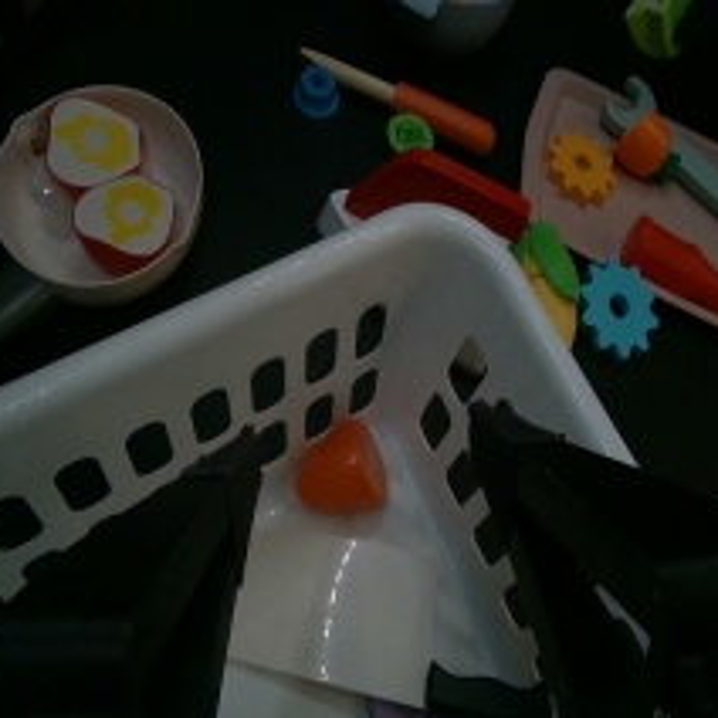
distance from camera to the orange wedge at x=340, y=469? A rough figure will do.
around 0.26 meters
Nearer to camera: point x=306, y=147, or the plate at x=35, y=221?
the plate at x=35, y=221
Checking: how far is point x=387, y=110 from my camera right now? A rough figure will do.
around 0.40 meters
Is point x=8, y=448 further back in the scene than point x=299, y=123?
no
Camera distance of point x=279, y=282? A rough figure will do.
around 0.19 meters
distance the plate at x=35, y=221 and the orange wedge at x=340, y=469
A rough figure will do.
around 0.21 meters
